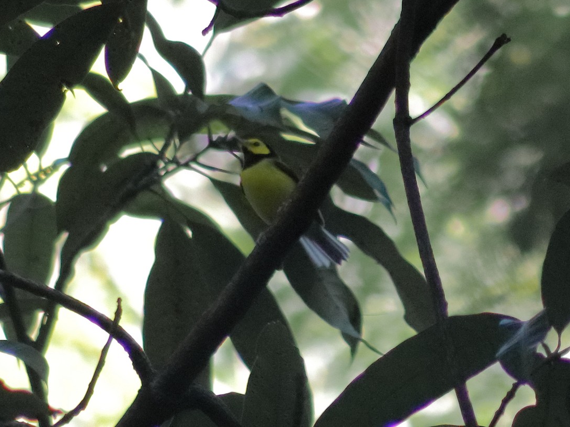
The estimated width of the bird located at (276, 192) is 3.8 centimeters.
